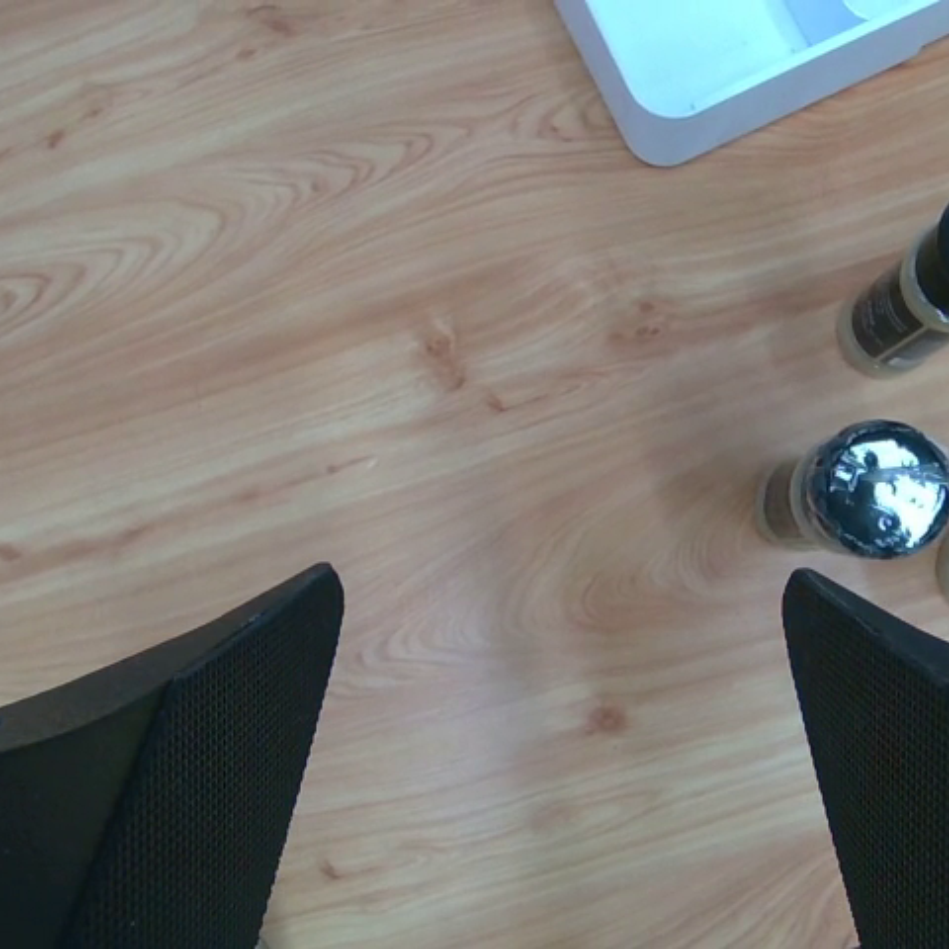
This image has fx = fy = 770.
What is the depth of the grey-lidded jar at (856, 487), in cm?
22.8
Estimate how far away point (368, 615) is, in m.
0.33
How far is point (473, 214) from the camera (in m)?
0.34
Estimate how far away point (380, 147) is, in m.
0.35
